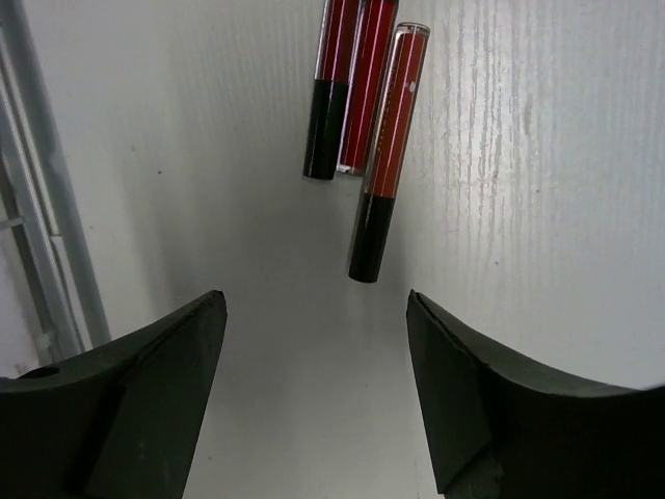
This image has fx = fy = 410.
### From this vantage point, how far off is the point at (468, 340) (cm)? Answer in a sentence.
From the lens, the point at (468, 340) is about 9.8 cm away.

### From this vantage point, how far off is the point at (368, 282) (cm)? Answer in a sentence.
From the lens, the point at (368, 282) is about 17.6 cm away.

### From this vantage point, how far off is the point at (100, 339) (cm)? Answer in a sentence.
From the lens, the point at (100, 339) is about 21.6 cm away.

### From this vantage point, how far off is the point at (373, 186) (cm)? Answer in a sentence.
From the lens, the point at (373, 186) is about 16.6 cm away.

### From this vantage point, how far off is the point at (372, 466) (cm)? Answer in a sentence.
From the lens, the point at (372, 466) is about 21.6 cm away.

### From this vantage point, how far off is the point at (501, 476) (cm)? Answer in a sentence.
From the lens, the point at (501, 476) is about 7.1 cm away.

